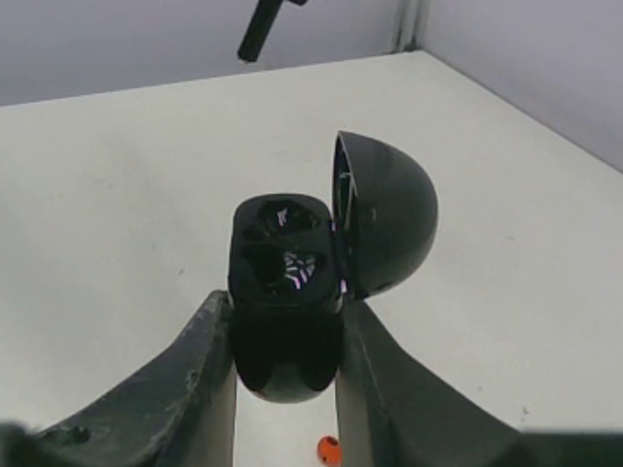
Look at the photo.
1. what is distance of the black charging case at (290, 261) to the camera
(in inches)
About 5.1 in
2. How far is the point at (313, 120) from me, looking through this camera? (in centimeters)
About 67.0 cm
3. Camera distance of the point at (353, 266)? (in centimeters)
About 12.5 cm
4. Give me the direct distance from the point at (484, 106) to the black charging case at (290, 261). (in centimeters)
About 65.3 cm
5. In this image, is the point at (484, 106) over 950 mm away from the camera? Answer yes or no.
No
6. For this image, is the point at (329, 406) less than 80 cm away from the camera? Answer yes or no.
Yes
